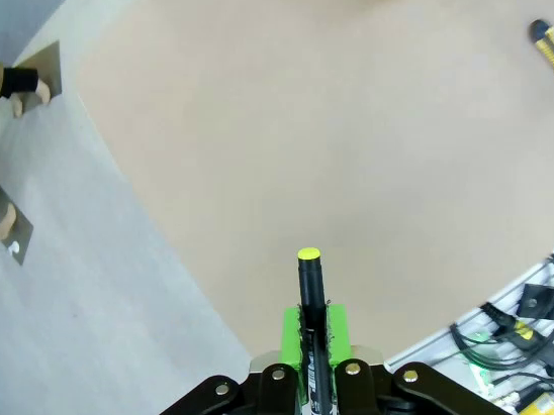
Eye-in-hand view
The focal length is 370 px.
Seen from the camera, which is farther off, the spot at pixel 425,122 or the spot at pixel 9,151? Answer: The spot at pixel 9,151.
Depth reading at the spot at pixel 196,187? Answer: 44.9 cm.
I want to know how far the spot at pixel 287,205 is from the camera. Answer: 43.1 cm.
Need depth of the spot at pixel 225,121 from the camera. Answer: 42.8 cm.
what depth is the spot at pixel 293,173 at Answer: 42.3 cm.
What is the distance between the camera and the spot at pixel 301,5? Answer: 38.7 cm.
